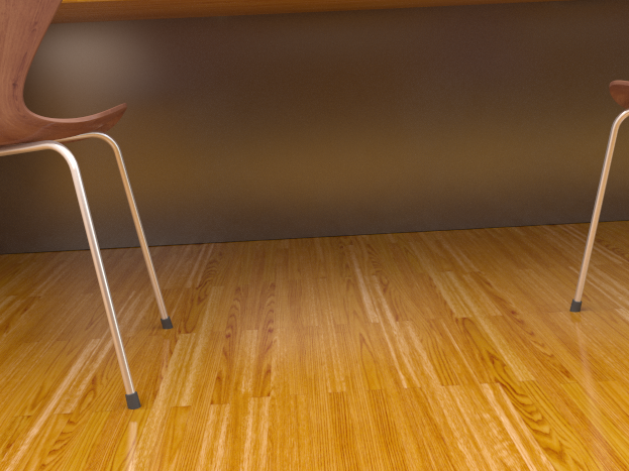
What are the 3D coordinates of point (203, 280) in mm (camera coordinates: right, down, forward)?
(-235, 96, 1896)

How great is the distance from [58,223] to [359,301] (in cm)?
94

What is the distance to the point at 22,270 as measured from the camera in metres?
2.07

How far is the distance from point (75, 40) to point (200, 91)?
320 mm

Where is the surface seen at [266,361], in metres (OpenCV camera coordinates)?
(-0.07, 0.19, 1.38)

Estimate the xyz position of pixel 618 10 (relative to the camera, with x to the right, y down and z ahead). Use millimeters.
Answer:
(747, -554, 2190)

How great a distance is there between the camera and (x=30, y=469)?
3.45 feet

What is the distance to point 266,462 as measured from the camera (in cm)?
104

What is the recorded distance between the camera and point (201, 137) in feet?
7.29

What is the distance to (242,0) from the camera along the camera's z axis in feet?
5.23

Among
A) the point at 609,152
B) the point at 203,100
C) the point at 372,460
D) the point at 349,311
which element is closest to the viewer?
the point at 372,460

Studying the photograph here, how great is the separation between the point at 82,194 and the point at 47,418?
30 centimetres

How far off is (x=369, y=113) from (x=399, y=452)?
1303mm

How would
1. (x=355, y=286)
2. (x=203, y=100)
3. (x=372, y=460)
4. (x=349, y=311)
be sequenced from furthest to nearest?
(x=203, y=100)
(x=355, y=286)
(x=349, y=311)
(x=372, y=460)

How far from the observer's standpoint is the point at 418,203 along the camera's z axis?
2270 mm

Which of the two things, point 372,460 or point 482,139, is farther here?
point 482,139

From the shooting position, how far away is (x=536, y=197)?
228 centimetres

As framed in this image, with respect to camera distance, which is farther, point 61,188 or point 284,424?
point 61,188

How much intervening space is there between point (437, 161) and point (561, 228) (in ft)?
1.16

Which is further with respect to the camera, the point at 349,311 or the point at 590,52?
the point at 590,52

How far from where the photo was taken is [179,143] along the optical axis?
2.22 metres

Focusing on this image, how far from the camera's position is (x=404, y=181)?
2.26m

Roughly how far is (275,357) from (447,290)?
46 centimetres
